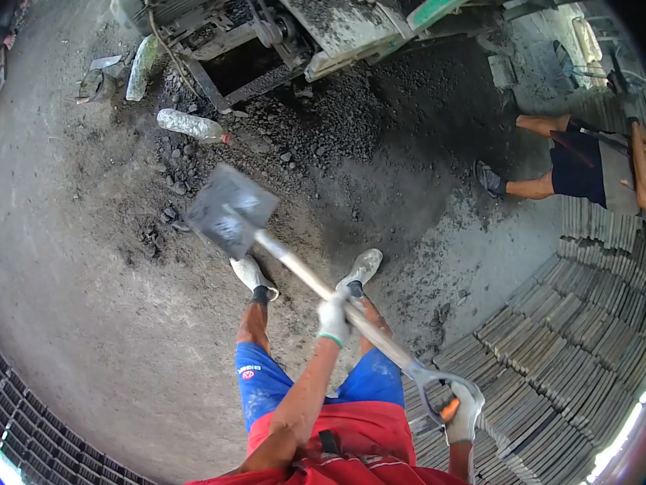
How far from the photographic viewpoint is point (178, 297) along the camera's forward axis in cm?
96.0

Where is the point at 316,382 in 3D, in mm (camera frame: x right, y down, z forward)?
(-10, 258, 409)

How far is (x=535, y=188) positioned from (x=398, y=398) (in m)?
1.041

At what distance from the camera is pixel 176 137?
77.4 centimetres

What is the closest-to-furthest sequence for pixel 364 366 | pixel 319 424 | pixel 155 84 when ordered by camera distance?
pixel 319 424
pixel 364 366
pixel 155 84

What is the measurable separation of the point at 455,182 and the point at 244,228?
1008mm

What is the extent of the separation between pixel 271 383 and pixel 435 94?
1.290 metres

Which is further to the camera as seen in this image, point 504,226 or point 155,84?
point 504,226

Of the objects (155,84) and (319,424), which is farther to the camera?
(155,84)

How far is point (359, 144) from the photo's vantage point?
0.951 meters

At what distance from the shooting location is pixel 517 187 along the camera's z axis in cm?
89.9

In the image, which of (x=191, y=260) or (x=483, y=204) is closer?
(x=191, y=260)

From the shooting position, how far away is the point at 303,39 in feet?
2.003

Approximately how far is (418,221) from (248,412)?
1013 millimetres

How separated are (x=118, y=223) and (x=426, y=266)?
57.88 inches

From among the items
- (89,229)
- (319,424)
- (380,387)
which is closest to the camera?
(319,424)

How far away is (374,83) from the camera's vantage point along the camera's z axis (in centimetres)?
87.8

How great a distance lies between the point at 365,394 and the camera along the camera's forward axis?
0.499 metres

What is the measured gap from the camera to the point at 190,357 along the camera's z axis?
1045mm

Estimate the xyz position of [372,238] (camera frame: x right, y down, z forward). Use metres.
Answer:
(0.214, -0.016, 1.071)

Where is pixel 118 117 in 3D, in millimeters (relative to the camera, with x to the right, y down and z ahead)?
(-859, -546, 683)

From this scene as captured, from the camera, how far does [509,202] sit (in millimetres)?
1217

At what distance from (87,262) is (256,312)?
0.925 meters
